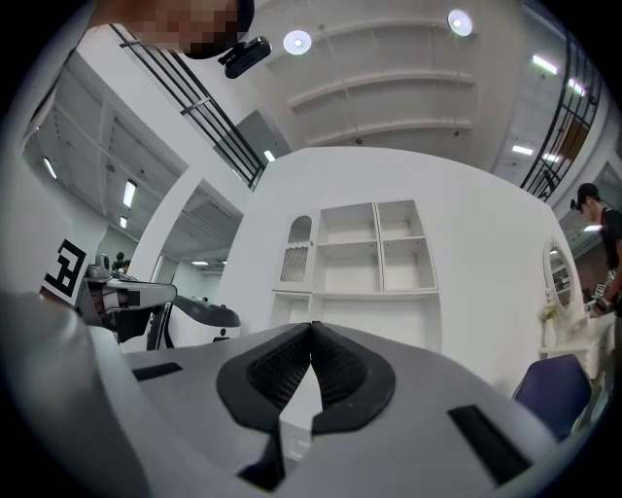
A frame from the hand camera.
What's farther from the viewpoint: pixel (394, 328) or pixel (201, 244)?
pixel (201, 244)
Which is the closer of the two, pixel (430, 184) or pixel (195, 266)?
pixel (430, 184)
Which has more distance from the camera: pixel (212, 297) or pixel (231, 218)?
pixel (212, 297)
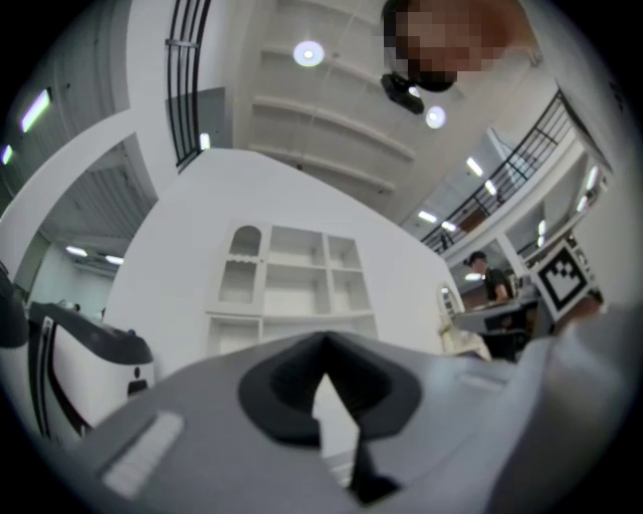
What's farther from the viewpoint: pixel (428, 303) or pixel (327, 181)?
pixel (327, 181)
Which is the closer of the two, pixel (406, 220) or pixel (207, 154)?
pixel (207, 154)
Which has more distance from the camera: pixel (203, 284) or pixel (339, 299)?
pixel (339, 299)
